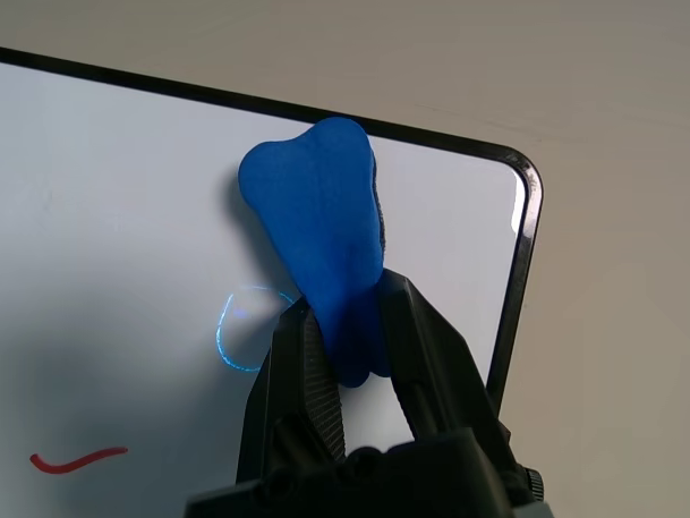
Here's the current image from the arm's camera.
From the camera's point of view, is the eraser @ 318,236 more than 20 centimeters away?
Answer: no
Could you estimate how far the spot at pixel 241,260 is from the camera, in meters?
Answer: I'd estimate 0.173 meters.
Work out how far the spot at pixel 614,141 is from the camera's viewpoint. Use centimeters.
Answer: Around 18.3 centimeters.
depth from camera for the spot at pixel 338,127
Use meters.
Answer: 0.134 meters from the camera.
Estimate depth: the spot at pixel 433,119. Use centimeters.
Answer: Somewhere near 18.0 centimeters.
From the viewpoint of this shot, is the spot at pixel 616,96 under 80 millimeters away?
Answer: no
